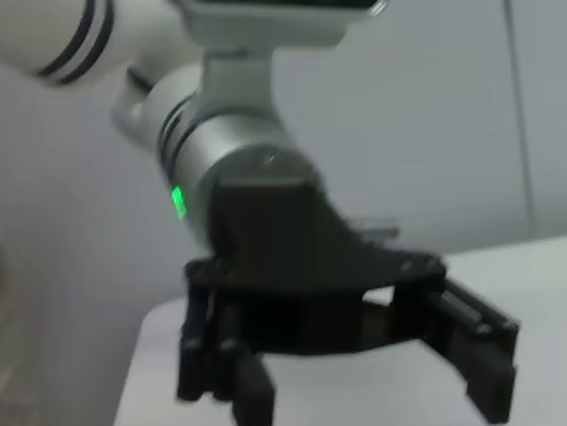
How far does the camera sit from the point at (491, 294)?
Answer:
Estimated at 72.5 cm.
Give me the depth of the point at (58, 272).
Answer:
Somewhere near 82.2 cm.
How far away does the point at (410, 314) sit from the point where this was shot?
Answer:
Its depth is about 46.0 cm.
